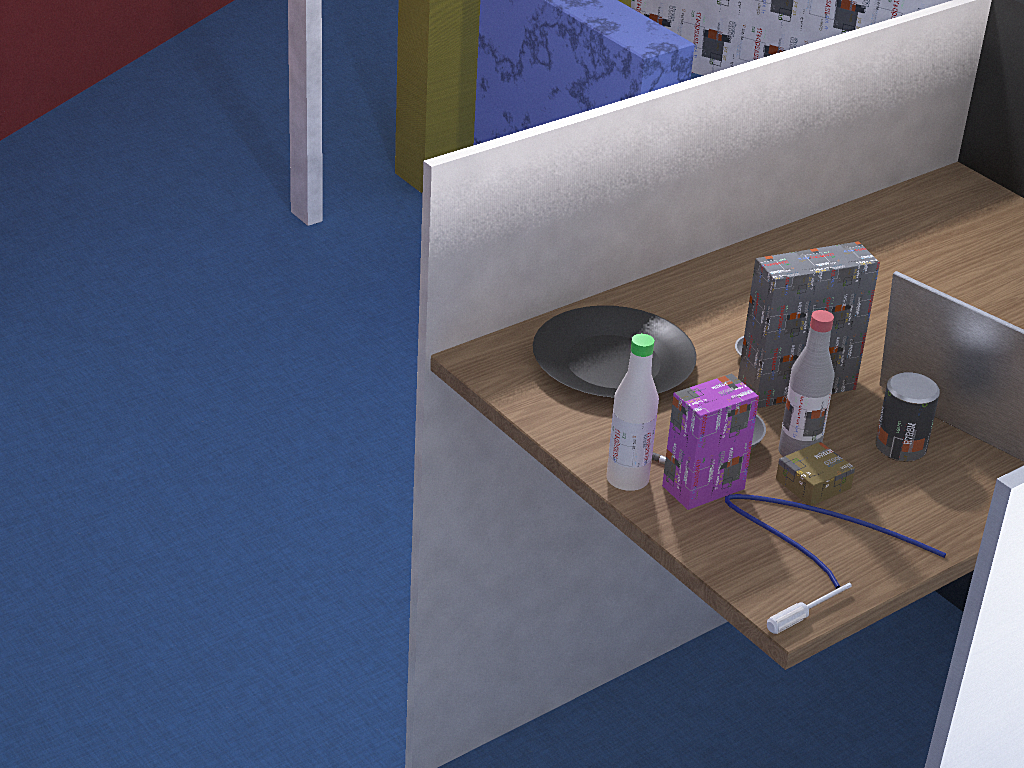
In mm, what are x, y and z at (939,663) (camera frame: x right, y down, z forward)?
(833, 545, 3758)

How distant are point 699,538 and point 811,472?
19.6cm

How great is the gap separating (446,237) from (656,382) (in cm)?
38.1

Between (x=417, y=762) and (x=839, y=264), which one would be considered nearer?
(x=839, y=264)

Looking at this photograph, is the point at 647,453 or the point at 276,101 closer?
the point at 647,453

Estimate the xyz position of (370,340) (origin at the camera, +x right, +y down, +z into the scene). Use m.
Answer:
(-0.336, -0.103, 4.571)

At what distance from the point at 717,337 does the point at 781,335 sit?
22.7 centimetres

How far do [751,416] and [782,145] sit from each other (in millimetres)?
732

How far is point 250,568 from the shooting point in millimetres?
3879

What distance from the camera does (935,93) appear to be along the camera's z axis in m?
3.369

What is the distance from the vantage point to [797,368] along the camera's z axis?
8.763 feet

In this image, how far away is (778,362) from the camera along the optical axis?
110.52 inches

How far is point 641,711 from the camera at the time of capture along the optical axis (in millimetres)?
3606

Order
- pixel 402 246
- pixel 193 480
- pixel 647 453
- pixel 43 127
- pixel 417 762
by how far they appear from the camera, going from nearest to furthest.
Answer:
pixel 647 453 < pixel 417 762 < pixel 193 480 < pixel 402 246 < pixel 43 127

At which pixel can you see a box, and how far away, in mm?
(709,441), 2585 mm

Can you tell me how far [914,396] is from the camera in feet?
8.853

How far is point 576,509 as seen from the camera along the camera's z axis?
3333 millimetres

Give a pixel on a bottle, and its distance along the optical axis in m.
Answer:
[809, 389], 2.667 m

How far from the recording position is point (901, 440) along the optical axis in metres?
2.732
